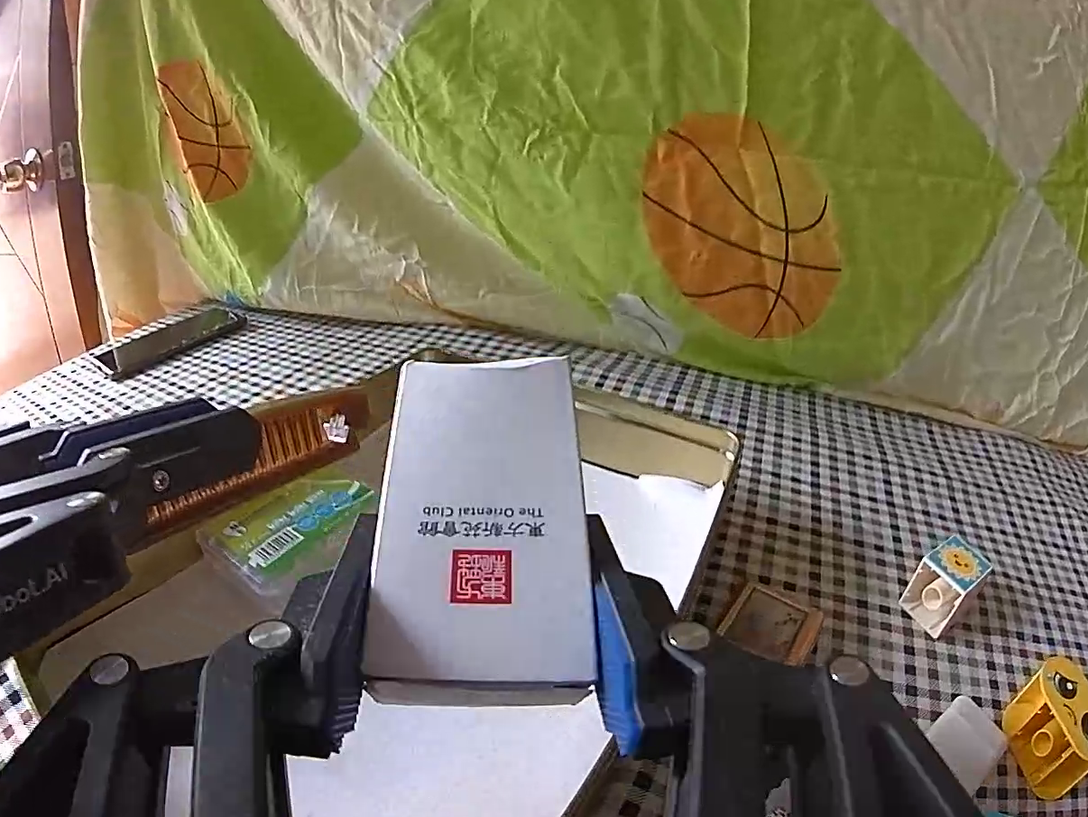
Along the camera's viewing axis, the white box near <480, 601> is 9.2 cm out.
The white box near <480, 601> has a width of 3.9 cm.
